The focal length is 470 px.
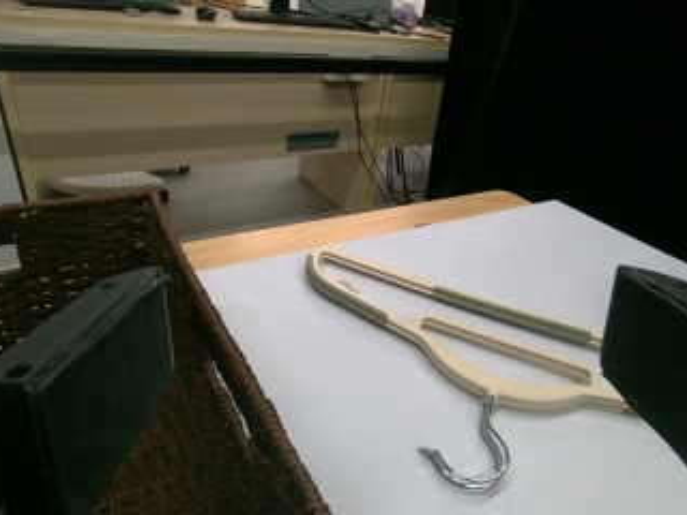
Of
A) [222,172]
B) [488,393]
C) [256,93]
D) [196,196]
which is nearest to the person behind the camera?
[488,393]

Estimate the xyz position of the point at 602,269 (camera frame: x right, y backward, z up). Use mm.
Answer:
(314, -567, -14)

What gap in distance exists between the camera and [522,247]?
1.945ft

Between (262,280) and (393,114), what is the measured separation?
4.779ft

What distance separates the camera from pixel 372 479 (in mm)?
293

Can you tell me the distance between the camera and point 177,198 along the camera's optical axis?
198.3 cm

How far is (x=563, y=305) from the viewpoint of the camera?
1.608ft

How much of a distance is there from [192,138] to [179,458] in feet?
4.362

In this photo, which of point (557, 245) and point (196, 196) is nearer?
point (557, 245)

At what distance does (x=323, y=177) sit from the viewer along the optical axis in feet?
7.074

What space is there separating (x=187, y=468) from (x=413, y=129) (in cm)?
175.2

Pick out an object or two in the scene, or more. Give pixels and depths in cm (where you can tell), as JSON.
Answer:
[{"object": "basket", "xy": [202, 331], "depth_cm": 23.3}, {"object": "hanger", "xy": [484, 380]}]

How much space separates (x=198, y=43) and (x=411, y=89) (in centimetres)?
81.6

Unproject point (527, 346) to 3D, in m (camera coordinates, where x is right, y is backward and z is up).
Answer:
(0.164, -0.417, -0.079)

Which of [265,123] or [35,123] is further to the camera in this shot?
[265,123]

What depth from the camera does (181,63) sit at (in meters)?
1.015

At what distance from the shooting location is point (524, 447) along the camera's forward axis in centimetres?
32.9

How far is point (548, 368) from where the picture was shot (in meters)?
0.402
